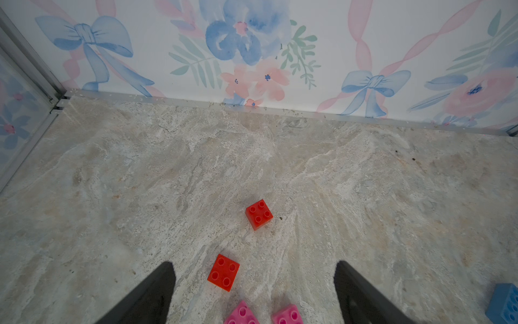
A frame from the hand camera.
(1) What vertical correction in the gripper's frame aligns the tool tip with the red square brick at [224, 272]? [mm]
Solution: 131 millimeters down
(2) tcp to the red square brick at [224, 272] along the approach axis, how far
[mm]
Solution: 86 millimeters
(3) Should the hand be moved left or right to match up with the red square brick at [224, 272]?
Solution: Left
